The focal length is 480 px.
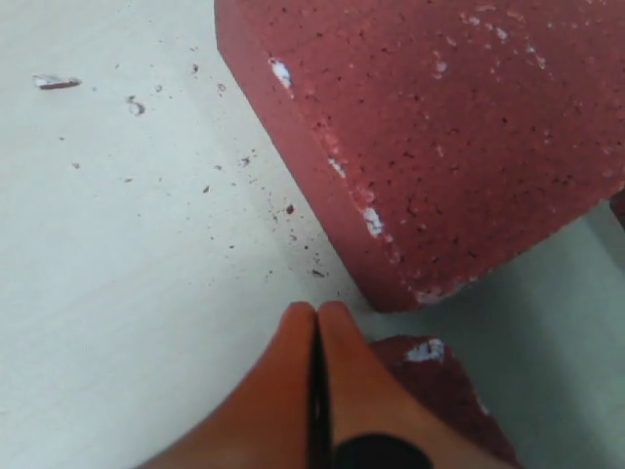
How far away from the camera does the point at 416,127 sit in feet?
0.455

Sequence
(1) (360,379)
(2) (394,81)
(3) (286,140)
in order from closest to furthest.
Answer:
(1) (360,379), (2) (394,81), (3) (286,140)

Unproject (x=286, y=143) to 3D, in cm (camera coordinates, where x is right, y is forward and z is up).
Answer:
(-0.8, 16.6, 2.4)

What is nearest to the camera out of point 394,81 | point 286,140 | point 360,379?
point 360,379

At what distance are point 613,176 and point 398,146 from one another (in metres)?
0.066

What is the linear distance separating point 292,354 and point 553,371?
13.5cm

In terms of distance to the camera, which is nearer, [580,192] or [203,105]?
[580,192]

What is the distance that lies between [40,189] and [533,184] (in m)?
0.160

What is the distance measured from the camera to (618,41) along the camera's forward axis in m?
0.156

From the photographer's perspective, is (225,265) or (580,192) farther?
(225,265)

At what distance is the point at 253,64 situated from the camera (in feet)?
0.509

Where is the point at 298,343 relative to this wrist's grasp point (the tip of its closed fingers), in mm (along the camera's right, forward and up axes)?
(-4, -26, 6)

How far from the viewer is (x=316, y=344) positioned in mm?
98

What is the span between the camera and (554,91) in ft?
0.488

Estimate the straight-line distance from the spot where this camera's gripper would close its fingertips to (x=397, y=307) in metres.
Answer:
0.036

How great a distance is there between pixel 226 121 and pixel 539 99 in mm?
108

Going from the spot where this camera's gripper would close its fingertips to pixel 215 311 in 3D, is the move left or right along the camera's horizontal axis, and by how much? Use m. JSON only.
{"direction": "left", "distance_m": 0.035}

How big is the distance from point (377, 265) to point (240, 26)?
83mm

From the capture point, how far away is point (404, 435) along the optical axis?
0.065m

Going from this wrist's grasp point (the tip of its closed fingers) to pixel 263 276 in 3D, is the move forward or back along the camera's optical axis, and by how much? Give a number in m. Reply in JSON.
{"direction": "forward", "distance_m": 0.052}

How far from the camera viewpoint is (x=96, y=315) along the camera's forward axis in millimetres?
160

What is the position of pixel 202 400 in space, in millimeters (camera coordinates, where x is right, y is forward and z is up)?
(-36, 160, -62)

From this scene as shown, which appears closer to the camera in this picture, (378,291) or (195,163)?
(378,291)

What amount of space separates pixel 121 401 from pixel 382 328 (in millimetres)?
91

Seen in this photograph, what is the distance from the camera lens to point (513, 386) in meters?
0.178

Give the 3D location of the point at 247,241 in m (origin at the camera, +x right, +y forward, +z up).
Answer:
(-0.023, 0.174, -0.011)

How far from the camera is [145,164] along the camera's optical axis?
0.572 feet
